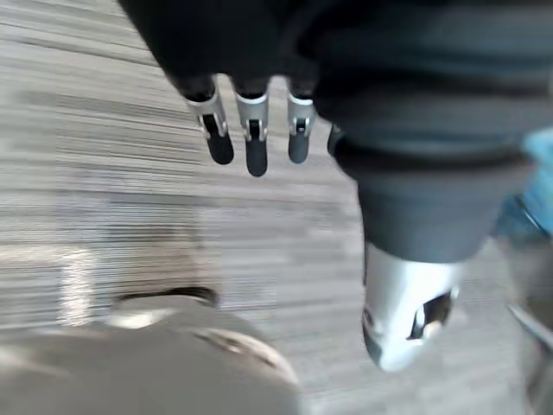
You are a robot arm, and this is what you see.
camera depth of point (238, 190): 56.8 centimeters
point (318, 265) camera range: 61.5 centimeters
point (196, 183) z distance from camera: 53.9 centimeters
